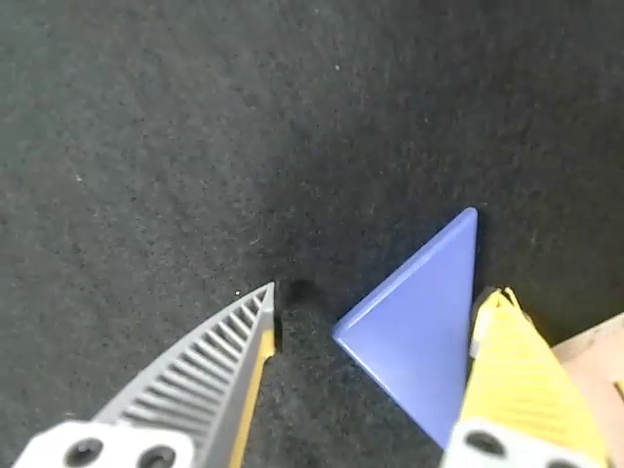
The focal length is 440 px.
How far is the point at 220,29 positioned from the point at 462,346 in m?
0.102

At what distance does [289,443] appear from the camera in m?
0.130

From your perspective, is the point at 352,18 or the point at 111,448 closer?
the point at 111,448

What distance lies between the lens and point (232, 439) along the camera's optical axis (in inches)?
3.31

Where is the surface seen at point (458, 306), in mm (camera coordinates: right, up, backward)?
(39, -19, -111)

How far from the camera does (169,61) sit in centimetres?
12.1

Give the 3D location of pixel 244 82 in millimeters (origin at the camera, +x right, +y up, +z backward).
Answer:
(-15, 39, -118)

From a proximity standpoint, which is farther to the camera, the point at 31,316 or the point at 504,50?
the point at 31,316

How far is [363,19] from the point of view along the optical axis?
112mm

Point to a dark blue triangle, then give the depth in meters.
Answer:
[419,323], 0.112 meters

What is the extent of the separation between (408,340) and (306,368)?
0.031m

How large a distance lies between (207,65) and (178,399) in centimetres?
8.4

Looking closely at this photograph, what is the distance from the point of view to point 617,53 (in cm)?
10.3

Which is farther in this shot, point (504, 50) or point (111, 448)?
point (504, 50)

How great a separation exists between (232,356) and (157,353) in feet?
0.153

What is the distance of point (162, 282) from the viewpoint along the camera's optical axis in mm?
129

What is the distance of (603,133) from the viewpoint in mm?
106

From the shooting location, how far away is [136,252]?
0.129 metres
